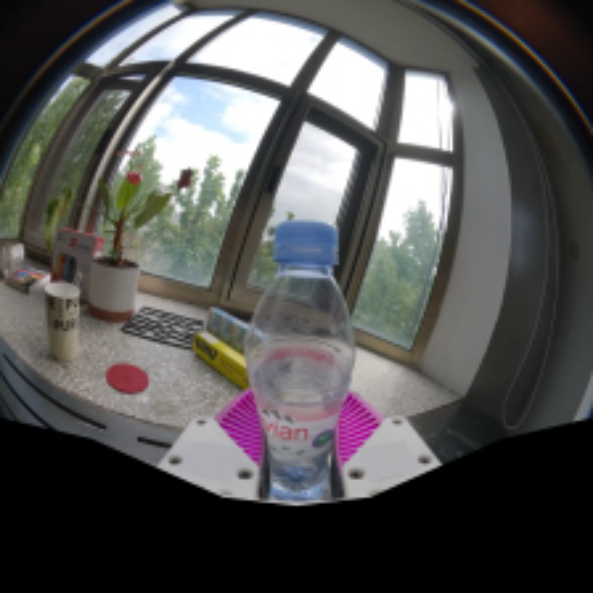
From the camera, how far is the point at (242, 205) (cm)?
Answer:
It's 90.4cm away.
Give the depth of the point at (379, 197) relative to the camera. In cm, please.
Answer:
Looks like 108.9cm.
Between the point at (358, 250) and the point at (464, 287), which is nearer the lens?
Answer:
The point at (464, 287) is nearer the lens.
